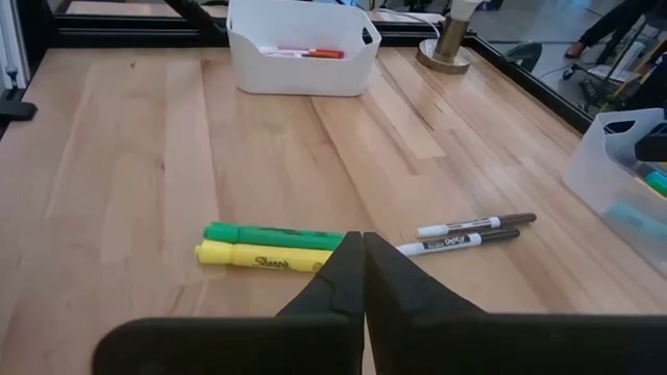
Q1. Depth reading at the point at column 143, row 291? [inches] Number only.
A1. 9.7

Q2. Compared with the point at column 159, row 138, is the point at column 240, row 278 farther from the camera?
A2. Nope.

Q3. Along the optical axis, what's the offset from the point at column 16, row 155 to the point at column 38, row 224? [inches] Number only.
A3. -1.9

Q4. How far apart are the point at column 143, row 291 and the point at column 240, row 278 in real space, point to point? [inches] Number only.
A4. 2.7

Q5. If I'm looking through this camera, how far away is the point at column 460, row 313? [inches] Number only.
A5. 2.3

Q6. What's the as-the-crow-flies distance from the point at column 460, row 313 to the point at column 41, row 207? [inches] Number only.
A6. 13.8

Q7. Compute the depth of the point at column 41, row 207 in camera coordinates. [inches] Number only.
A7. 11.2

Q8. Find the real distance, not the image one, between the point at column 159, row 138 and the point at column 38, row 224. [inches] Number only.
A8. 5.4

